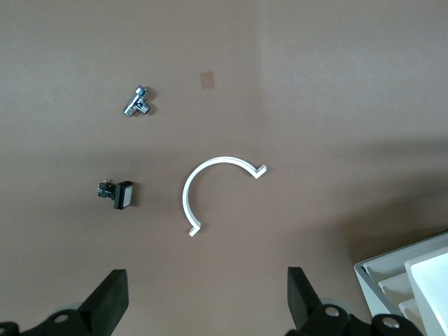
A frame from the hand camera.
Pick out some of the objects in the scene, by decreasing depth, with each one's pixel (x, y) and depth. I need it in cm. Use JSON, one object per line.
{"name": "black electrical connector", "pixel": [121, 193], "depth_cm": 50.6}
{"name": "white plastic bin", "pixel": [387, 287], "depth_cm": 48.0}

